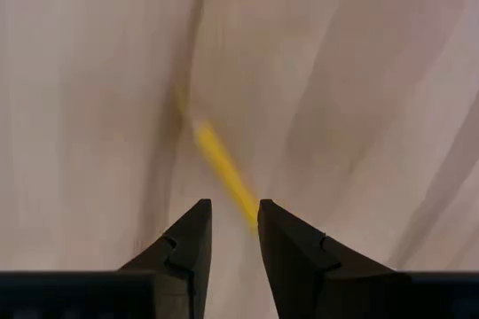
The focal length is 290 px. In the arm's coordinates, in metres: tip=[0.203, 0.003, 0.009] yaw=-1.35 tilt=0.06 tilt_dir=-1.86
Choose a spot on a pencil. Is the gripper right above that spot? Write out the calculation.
Pencil: at (220, 164)
Where the gripper would land: (232, 186)
Offset right in the image ≈ -0.006 m
Offset up in the image ≈ 0.011 m
Image right, in the arm's axes = (cos(yaw), sin(yaw)) = (cos(-1.35), sin(-1.35)) = (0.219, -0.976)
Image up, in the arm's axes = (-sin(yaw), cos(yaw)) = (0.976, 0.219)
Move = offset right * image right + offset up * image up = -0.006 * (0.219, -0.976) + 0.011 * (0.976, 0.219) = (0.009, 0.008) m
Target = tip + move = (0.203, 0.003) + (0.009, 0.008) = (0.212, 0.011) m
Distance to move = sqrt(0.009^2 + 0.008^2) = 0.012 m
Lined up (within 0.02 m)? 0.012 < 0.02, so yes
